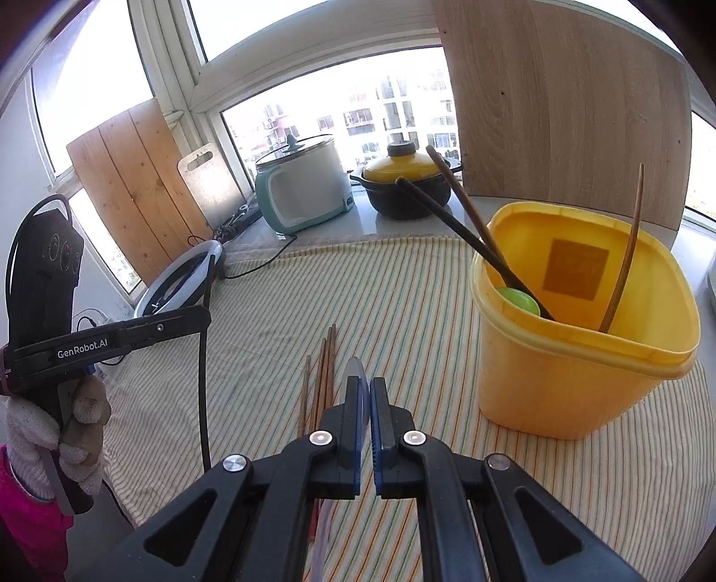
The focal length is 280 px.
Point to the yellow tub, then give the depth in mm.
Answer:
(582,358), 82 mm

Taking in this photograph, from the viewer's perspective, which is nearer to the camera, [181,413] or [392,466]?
[392,466]

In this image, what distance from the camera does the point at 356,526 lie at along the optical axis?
6.22 inches

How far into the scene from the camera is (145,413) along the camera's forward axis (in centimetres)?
27.1

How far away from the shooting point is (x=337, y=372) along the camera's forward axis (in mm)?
261

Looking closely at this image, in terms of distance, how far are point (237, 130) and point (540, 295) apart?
2.600 ft

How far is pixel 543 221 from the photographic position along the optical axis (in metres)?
0.151

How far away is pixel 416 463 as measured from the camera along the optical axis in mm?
68

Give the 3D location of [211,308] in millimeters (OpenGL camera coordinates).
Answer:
(-232, 1, -388)

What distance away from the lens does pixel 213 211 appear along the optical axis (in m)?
0.611

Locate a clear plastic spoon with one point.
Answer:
(356,370)

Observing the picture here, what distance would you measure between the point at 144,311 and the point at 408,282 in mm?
493

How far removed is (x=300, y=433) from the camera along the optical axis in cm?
22.0

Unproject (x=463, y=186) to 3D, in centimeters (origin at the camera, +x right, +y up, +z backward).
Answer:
(19.5, 23.1, -45.4)

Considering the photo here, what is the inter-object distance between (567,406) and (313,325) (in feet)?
0.856

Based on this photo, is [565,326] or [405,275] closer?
[565,326]

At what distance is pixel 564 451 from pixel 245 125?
88.0 centimetres

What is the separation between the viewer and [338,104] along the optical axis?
0.495 m

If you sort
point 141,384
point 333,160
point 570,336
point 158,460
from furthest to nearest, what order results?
point 333,160 → point 141,384 → point 158,460 → point 570,336
